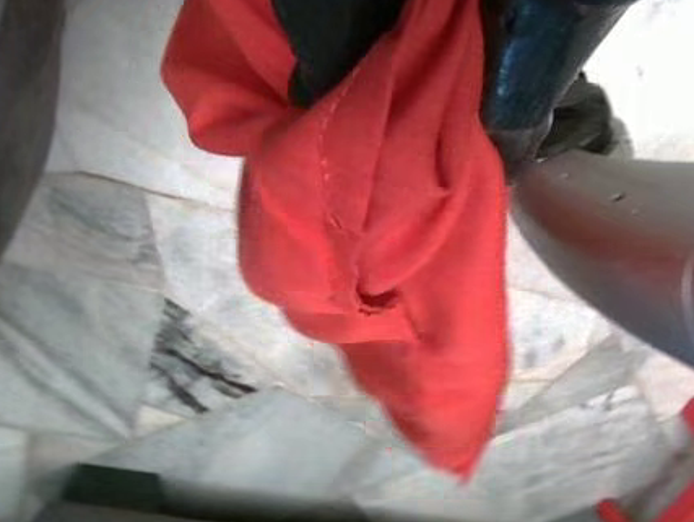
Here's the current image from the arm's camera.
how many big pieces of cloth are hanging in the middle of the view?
just one
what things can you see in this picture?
a hanging red cloth, a shiny grey curved object, some dark gripper-like parts and a marble-patterned floor.
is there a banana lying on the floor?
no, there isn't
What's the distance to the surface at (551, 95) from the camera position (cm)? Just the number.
6.6
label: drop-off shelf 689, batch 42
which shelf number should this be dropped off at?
shelf 689
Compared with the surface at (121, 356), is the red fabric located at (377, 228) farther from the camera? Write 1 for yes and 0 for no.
0
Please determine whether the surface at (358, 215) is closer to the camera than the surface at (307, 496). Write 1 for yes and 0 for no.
1
